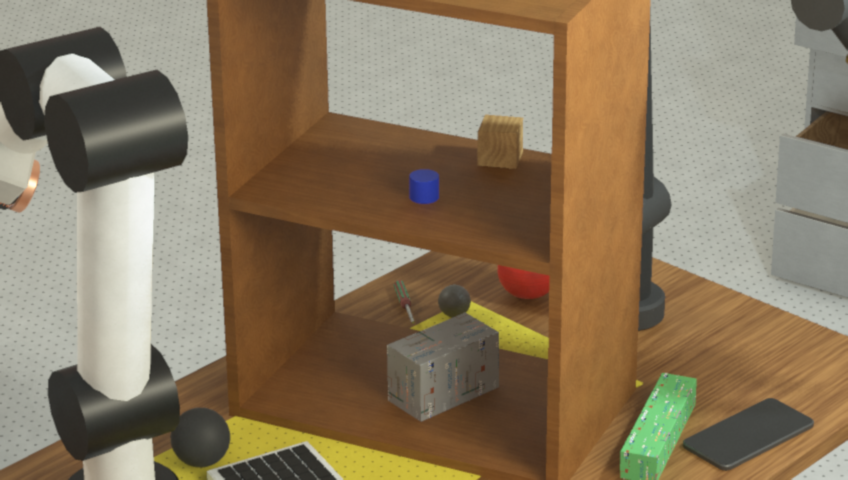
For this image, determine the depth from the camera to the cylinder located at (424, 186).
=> 2.74 m
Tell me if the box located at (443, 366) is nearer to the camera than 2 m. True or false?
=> false
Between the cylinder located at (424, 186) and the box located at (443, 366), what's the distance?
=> 0.24 m
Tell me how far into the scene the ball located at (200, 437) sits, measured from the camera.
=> 2.77 m
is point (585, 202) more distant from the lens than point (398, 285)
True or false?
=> false
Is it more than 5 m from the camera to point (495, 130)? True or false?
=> false
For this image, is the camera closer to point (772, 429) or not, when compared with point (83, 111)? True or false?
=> false
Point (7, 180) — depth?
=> 2.71 m
